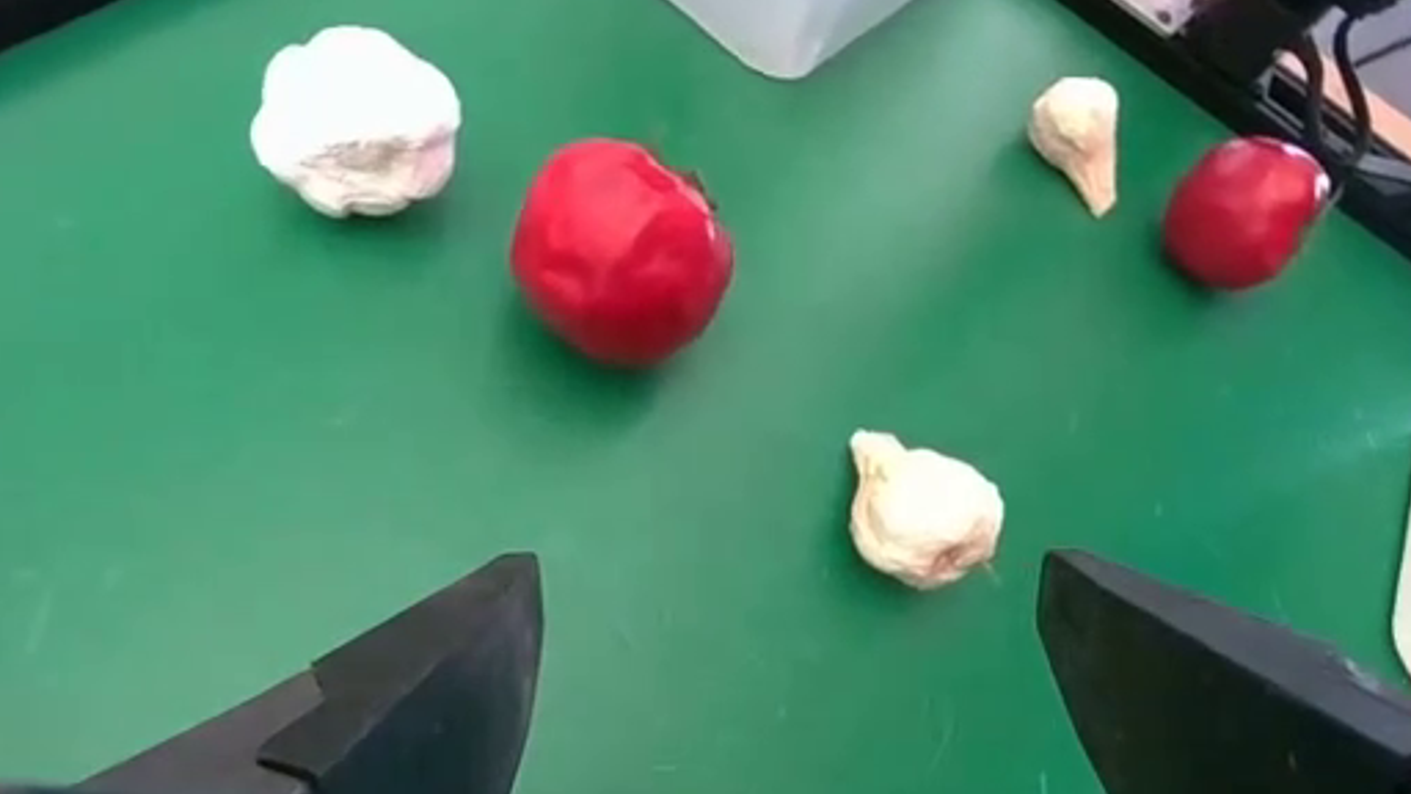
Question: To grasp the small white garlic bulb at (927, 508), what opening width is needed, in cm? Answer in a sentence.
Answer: From the image, the width of the small white garlic bulb at (927, 508) is estimated at 5 centimeters.

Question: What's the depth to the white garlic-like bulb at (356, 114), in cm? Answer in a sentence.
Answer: The white garlic-like bulb at (356, 114) lies at roughly 26 centimeters from the camera.

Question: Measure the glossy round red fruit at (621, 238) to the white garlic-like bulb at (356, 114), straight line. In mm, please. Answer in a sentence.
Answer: From the glossy round red fruit at (621, 238) to the white garlic-like bulb at (356, 114) it is 89 millimeters.

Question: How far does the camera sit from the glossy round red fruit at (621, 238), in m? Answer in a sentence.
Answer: Measured from the camera, the glossy round red fruit at (621, 238) is 0.26 meters away.

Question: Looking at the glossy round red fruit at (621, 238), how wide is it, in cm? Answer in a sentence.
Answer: For the glossy round red fruit at (621, 238), the width is 7 centimeters.

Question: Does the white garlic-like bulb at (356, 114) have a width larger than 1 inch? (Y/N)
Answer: Y

